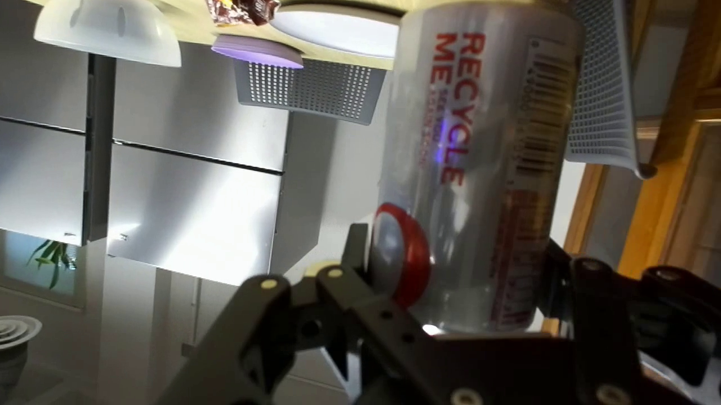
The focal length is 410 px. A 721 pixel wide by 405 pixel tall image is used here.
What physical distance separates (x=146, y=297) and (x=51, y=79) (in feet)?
5.90

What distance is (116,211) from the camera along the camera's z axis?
2022 mm

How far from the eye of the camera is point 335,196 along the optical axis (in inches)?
104.34

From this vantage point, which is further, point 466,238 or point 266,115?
point 266,115

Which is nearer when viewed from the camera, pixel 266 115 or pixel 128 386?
pixel 266 115

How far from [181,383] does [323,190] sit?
2.49 metres

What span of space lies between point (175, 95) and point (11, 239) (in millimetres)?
2812

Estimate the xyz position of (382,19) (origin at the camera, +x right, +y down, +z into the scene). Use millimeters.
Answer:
(20, -189, 425)

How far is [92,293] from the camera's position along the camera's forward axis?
348.8cm

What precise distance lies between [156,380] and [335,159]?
2.43 m

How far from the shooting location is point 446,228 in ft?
0.39

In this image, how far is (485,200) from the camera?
0.12m

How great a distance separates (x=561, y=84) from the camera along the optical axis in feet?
0.37

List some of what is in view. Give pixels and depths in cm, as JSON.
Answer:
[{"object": "silver can", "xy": [478, 169], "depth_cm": 11.5}]

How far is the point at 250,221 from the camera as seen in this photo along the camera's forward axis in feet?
6.30

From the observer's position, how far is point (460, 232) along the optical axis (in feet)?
0.39

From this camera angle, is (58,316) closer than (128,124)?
No

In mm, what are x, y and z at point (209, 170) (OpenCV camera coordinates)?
(-707, -151, 1900)
